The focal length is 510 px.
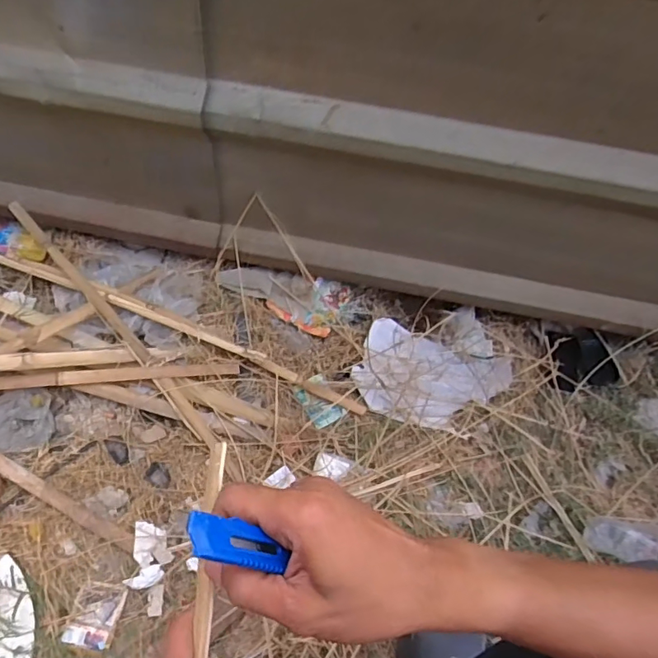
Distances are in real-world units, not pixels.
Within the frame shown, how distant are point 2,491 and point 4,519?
48mm

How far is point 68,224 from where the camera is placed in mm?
1029

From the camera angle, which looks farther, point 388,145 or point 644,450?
point 644,450

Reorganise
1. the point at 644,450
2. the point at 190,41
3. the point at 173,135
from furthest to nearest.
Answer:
the point at 644,450 → the point at 173,135 → the point at 190,41

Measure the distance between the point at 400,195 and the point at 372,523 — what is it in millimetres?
811

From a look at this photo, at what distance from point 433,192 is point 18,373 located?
0.780 meters

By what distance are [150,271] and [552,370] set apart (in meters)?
0.777

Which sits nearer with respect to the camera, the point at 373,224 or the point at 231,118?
the point at 231,118

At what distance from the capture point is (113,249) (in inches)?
41.33

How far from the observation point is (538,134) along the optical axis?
78.4cm

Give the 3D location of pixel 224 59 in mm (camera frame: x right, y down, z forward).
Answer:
(-157, -369, 808)

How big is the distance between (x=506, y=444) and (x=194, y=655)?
74.3 cm

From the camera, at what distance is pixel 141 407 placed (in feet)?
2.784

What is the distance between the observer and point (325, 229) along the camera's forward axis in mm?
1066

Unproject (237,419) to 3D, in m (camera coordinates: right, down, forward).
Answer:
(-0.163, 0.163, 0.868)

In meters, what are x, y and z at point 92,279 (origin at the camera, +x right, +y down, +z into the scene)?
(-0.451, -0.085, 0.960)

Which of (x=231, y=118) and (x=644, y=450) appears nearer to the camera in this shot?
(x=231, y=118)

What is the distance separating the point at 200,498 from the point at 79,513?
7.60 inches

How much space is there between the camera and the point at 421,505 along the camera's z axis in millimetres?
840

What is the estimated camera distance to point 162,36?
0.759 metres

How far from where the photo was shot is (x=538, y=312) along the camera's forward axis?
3.522 feet

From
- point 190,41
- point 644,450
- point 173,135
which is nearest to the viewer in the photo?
point 190,41

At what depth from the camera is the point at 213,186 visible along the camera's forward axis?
936mm
